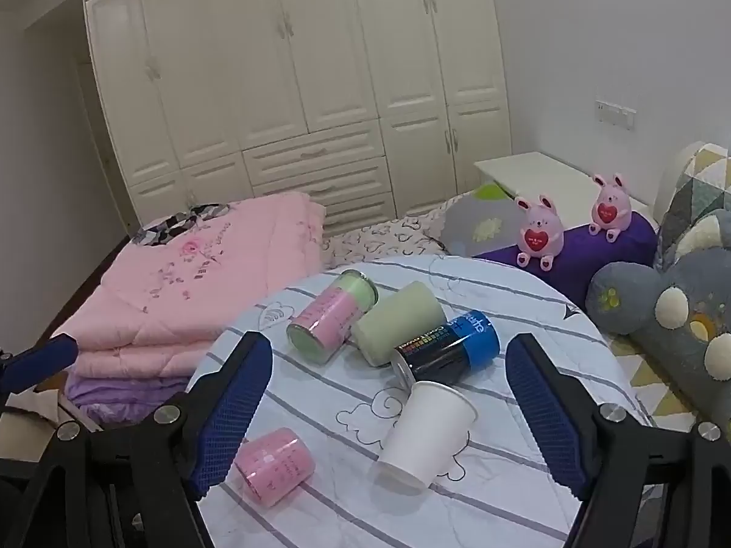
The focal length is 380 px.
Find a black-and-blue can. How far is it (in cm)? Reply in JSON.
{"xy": [459, 347], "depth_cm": 38.5}
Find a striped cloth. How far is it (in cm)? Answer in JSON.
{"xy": [473, 545], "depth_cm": 23.1}
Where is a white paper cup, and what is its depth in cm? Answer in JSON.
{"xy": [429, 432], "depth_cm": 29.5}
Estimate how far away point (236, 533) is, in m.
0.258
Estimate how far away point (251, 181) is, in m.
2.023
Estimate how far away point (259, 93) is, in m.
1.827
